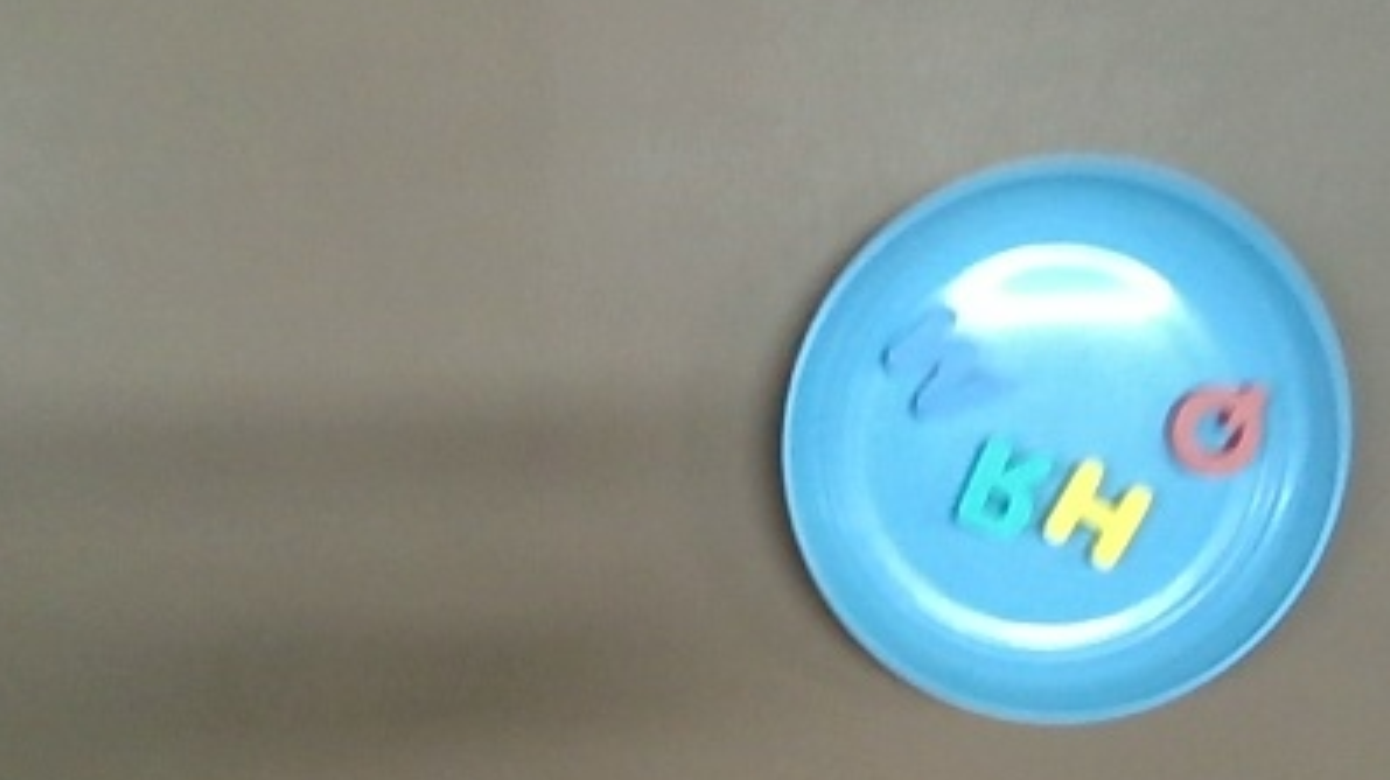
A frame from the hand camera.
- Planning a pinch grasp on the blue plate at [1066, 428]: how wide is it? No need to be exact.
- 20 cm
